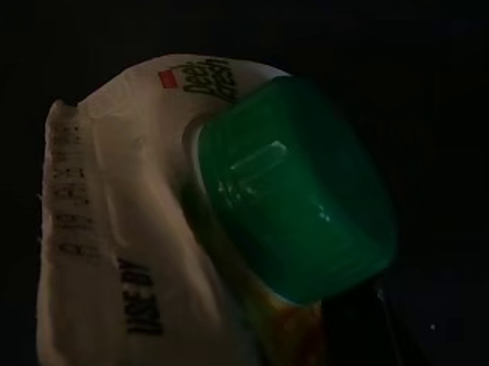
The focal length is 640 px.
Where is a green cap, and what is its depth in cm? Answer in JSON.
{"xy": [298, 197], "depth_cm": 6.5}
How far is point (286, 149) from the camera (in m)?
0.066
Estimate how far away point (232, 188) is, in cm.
6.8
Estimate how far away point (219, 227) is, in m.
0.069
